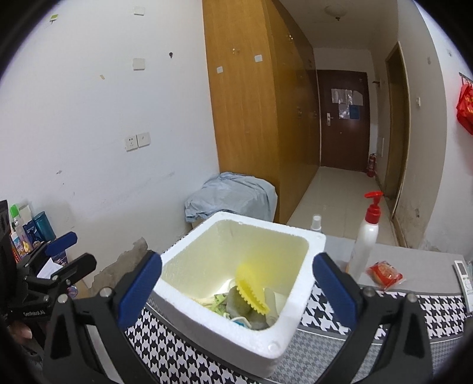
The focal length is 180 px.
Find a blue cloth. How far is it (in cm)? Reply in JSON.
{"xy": [231, 194], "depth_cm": 133.3}
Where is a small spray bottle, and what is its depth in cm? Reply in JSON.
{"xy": [315, 223], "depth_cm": 32.0}
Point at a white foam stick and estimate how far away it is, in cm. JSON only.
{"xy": [270, 298], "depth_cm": 28.7}
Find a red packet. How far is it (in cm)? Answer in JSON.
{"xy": [384, 273], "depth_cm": 26.7}
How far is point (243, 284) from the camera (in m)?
0.217
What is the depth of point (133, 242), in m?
1.044
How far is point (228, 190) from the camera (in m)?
1.391
